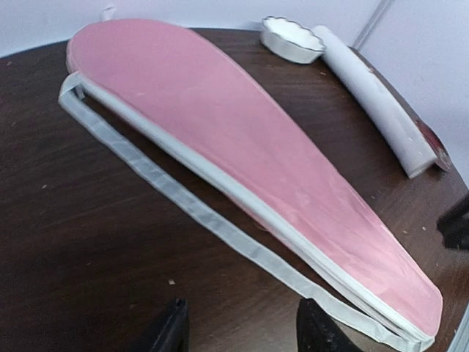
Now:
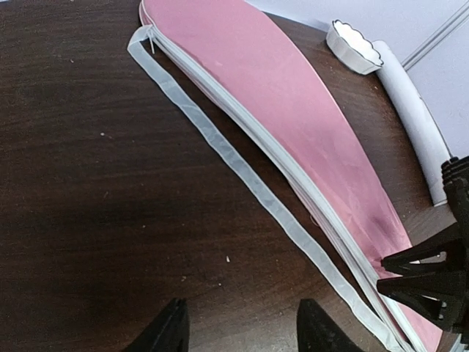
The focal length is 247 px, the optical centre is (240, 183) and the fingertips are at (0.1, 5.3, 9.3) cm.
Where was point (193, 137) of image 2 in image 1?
[124, 171]
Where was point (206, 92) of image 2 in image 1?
[131, 124]
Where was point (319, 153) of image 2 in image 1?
[255, 156]
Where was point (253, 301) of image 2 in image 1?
[205, 319]
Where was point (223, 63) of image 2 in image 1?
[145, 92]
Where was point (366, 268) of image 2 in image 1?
[326, 264]
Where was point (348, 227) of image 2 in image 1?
[295, 226]
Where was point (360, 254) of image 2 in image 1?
[316, 251]
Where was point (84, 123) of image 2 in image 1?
[29, 179]
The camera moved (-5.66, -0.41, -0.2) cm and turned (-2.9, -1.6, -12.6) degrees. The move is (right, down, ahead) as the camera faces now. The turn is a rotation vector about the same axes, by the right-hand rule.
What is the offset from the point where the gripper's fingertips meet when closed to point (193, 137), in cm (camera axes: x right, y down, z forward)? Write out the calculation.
Match in image 1: (124, 171)
Lens distortion: too large to triangulate
Estimated depth: about 22.6 cm
Right of the camera = (x - centre x) * depth / focal length = (193 - 240) * 22.6 / 247 = -4.3 cm
Down from the camera = (y - centre y) * depth / focal length = (137 - 183) * 22.6 / 247 = -4.2 cm
From the fingertips = (right, down, depth) - fingertips = (-4.3, -4.2, 22.6) - (0.1, 5.3, 9.3) = (-4.4, -9.5, 13.3) cm
Would the fingertips close on that exact spot? no
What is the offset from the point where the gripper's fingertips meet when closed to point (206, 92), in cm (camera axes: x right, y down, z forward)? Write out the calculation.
Match in image 1: (131, 124)
Lens distortion: too large to triangulate
Estimated depth: about 24.4 cm
Right of the camera: about -3.6 cm
Down from the camera: about -9.5 cm
From the fingertips = (right, down, depth) - fingertips = (-3.6, -9.5, 24.4) - (0.1, 5.3, 9.3) = (-3.7, -14.8, 15.1) cm
Would the fingertips close on that exact spot? no
